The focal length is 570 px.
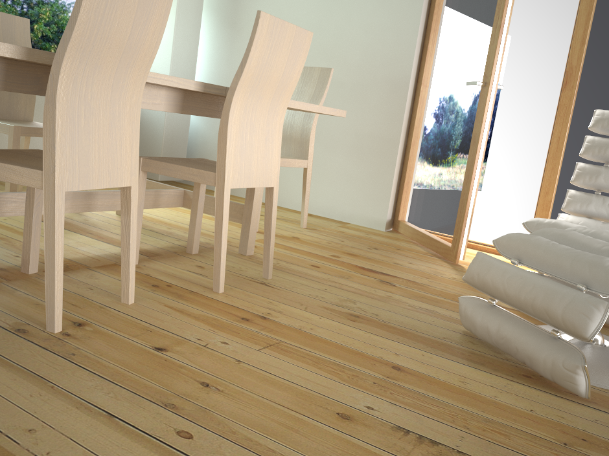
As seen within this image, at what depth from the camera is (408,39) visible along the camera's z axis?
3.79 metres

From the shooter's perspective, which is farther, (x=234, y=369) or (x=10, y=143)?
(x=10, y=143)

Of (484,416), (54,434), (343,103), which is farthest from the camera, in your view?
(343,103)

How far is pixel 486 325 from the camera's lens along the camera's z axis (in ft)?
6.30

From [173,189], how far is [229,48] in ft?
6.70

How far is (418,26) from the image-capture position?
12.3 feet

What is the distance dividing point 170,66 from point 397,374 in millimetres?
3407

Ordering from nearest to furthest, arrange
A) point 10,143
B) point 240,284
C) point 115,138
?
point 115,138, point 240,284, point 10,143

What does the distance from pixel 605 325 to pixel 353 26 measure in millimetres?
2567

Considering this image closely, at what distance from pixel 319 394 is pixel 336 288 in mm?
980

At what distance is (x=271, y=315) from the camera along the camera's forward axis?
6.49 ft

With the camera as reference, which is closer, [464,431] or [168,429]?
[168,429]

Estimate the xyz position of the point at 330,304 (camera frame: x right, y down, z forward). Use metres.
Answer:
(0.10, 0.29, 2.19)

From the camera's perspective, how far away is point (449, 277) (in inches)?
115

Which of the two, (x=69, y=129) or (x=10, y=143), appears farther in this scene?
(x=10, y=143)

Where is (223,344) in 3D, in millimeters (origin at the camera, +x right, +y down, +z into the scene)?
(-236, 338, 1681)

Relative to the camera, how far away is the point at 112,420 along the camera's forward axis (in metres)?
1.21

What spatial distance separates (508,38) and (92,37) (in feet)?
99.8

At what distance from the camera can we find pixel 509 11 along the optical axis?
117 inches

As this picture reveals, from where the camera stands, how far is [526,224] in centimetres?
265

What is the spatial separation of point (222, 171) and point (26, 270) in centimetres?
77

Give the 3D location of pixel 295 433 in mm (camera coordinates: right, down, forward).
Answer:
(-19, 448, 1265)

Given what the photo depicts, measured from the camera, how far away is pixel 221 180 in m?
2.08
